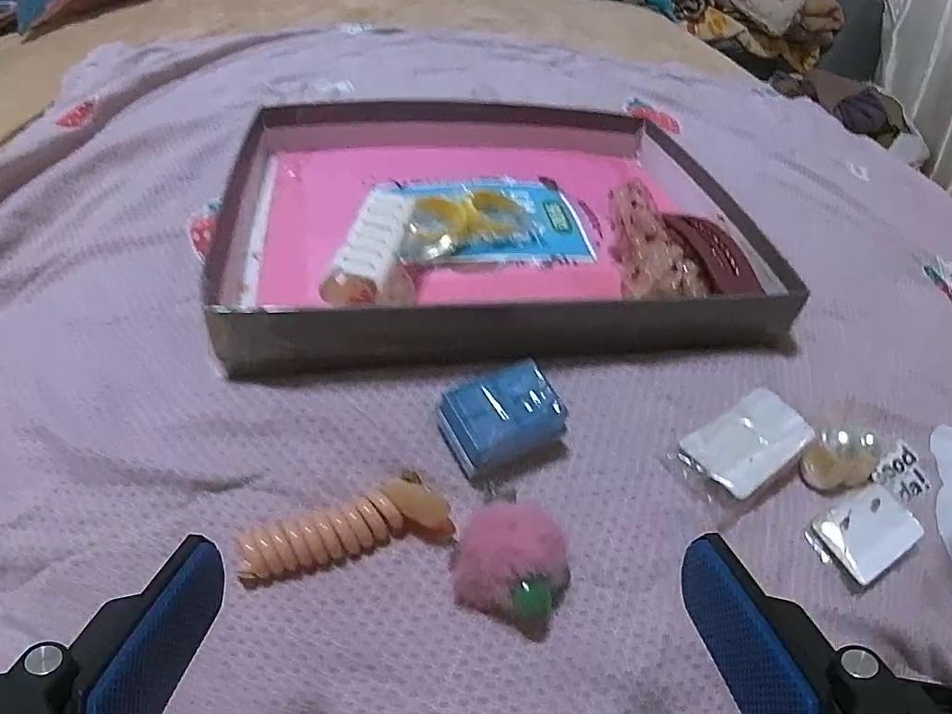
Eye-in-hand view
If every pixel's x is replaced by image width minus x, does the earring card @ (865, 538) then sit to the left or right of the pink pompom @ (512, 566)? left
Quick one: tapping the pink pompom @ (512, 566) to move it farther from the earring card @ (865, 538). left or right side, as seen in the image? right
